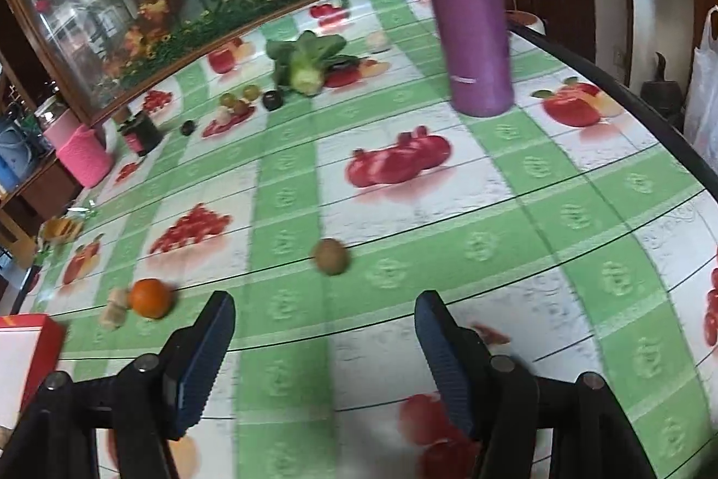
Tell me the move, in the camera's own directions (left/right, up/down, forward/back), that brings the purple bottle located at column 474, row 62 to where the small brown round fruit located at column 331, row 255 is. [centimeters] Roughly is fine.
12 cm to the left, then 15 cm down, then 3 cm back

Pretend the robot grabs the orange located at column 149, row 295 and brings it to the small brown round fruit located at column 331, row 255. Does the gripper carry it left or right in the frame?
right

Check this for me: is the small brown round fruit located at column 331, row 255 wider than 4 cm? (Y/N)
N

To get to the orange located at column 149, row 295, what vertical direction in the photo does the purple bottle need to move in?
down

